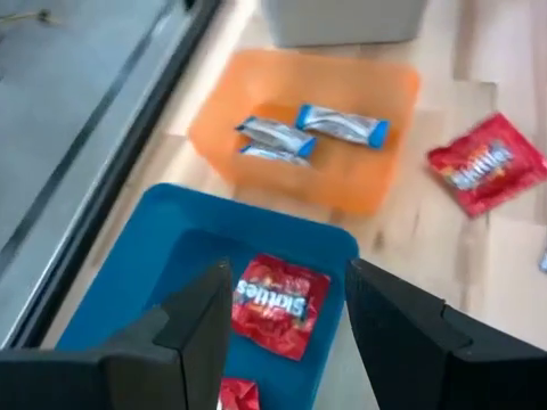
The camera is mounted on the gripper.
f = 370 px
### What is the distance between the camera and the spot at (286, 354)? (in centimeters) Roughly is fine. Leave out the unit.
28

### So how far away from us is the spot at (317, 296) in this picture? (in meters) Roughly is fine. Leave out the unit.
0.30

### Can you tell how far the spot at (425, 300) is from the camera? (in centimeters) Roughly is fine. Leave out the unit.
8

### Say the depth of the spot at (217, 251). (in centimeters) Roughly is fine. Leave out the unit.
34

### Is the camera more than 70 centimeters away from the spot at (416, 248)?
no

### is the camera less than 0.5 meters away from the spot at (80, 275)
yes

